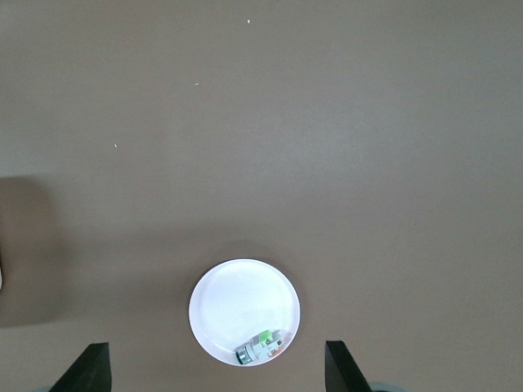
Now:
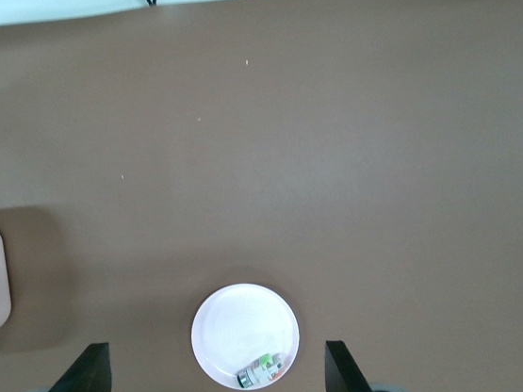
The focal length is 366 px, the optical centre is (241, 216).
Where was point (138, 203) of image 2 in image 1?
[132, 173]
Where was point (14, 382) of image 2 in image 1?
[8, 357]
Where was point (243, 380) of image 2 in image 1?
[242, 356]
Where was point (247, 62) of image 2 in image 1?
[249, 21]
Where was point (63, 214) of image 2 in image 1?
[53, 185]
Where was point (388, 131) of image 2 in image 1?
[399, 99]
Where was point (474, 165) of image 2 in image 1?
[488, 136]
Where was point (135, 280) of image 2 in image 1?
[130, 254]
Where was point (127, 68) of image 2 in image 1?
[119, 26]
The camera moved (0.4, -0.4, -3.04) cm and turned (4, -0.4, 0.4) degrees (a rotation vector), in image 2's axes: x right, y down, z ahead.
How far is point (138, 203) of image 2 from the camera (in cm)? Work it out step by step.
Match in image 1: (132, 173)
Lens distortion: small
Corrected for the turn = (132, 173) rotated by (-4, 0.4, -0.4) degrees = (135, 200)
Shift in x = 135 - 138 = -3 px, too small to triangulate
Depth ≈ 64.1 cm
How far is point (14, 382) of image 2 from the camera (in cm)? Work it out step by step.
Match in image 1: (8, 357)
Lens distortion: small
Corrected for the turn = (8, 357) rotated by (-4, 0.4, -0.4) degrees = (6, 388)
Shift in x = 6 - 14 = -8 px, too small to triangulate
Depth ≈ 65.2 cm
